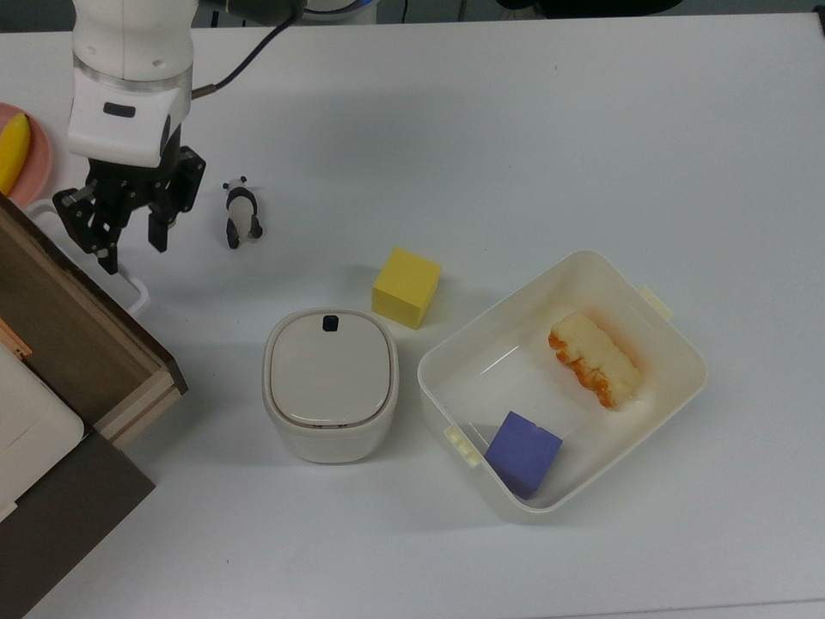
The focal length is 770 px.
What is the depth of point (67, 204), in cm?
63.2
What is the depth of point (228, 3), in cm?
59.8
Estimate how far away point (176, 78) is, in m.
0.566
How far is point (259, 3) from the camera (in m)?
0.592
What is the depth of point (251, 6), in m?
0.596
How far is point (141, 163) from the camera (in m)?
0.551
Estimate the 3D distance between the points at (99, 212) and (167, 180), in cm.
6.6
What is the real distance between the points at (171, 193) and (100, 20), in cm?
23.4
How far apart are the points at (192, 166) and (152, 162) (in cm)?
15.5
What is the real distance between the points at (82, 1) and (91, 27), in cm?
1.9
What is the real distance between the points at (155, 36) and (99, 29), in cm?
3.7
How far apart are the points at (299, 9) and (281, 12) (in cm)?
1.8
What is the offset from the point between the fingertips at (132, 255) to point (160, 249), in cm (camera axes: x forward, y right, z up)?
0.8, 2.4, 0.6
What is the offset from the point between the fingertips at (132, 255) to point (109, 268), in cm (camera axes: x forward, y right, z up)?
-2.4, -1.4, -1.4
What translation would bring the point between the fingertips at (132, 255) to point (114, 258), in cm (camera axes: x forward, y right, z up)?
-3.5, -0.5, -0.5
